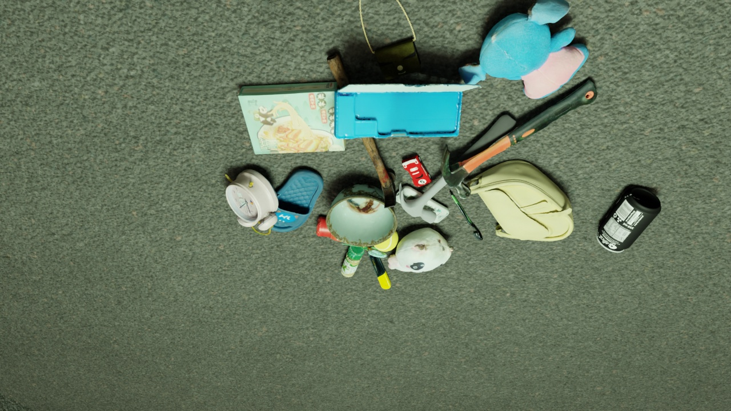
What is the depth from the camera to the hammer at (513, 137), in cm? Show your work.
Edge pixels: (448, 185), (590, 77)
True size across the line of sight ≈ 35.2 cm
Apparent size = sqrt((590 - 448)^2 + (185 - 77)^2) = 178 px
Focal length ≈ 520 px
Distance = focal length * true size / apparent size = 520 * 35.2 / 178 = 102.8 cm
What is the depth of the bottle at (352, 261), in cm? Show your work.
Edge pixels: (358, 246), (347, 277)
True size across the line of sight ≈ 8.6 cm
Apparent size = sqrt((358 - 347)^2 + (277 - 246)^2) = 33 px
Distance = focal length * true size / apparent size = 520 * 8.6 / 33 = 135.5 cm
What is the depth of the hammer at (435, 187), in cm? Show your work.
Edge pixels: (399, 204), (516, 121)
True size across the line of sight ≈ 30.4 cm
Apparent size = sqrt((516 - 399)^2 + (204 - 121)^2) = 143 px
Distance = focal length * true size / apparent size = 520 * 30.4 / 143 = 110.5 cm
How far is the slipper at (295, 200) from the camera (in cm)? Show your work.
Edge pixels: (310, 169), (279, 232)
True size across the line of sight ≈ 16.4 cm
Apparent size = sqrt((310 - 279)^2 + (232 - 169)^2) = 70 px
Distance = focal length * true size / apparent size = 520 * 16.4 / 70 = 121.8 cm
